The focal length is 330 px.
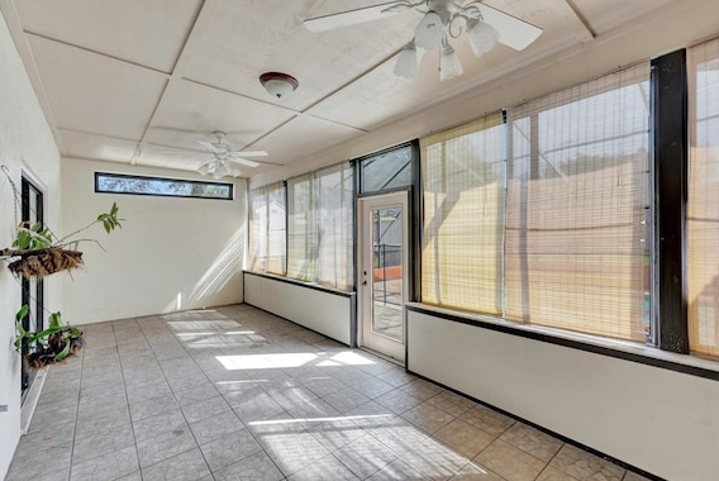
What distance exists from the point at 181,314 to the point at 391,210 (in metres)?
4.74

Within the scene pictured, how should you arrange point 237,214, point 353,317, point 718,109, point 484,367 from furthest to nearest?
point 237,214 > point 353,317 > point 484,367 > point 718,109

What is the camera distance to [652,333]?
2.10 meters

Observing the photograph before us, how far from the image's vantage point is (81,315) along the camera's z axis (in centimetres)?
559

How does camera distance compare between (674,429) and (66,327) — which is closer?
(674,429)

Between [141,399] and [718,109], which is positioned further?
[141,399]

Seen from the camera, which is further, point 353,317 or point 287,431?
point 353,317

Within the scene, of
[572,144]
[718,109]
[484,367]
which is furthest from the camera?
[484,367]

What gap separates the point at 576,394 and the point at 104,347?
5.43m

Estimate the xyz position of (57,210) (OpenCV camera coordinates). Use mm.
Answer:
(-4207, -419, 4665)

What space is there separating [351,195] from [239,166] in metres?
2.80

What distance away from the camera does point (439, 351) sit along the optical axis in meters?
3.28

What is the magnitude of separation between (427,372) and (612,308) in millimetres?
1803

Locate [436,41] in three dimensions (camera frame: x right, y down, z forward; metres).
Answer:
(0.37, -0.96, 1.58)

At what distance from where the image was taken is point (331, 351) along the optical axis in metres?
4.38

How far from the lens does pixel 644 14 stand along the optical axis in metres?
1.99

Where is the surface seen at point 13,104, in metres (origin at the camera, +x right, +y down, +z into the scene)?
(-2.38, -0.94, 2.29)

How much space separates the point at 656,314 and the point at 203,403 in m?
3.56

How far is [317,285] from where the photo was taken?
5178 millimetres

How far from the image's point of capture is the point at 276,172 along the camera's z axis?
6.26m

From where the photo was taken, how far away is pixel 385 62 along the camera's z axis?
2.52 m

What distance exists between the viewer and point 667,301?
2.02m

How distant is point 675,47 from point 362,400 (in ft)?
11.1
